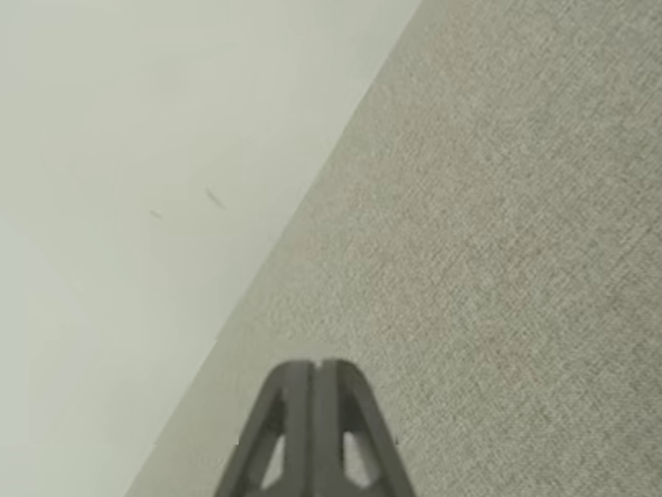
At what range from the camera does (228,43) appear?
0.488 meters

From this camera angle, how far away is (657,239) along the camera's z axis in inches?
7.62

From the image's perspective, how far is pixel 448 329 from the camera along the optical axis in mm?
260

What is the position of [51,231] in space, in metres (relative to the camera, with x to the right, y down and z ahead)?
(-0.180, -0.011, 0.525)

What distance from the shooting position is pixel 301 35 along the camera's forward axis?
1.613ft

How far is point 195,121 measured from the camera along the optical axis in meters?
0.507

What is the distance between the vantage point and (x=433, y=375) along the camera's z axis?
0.849 feet

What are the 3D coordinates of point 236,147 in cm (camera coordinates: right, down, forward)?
(-6.0, -6.3, 51.9)

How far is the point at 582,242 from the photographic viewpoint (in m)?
0.217

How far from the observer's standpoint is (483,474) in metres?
0.217

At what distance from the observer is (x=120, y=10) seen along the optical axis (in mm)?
467
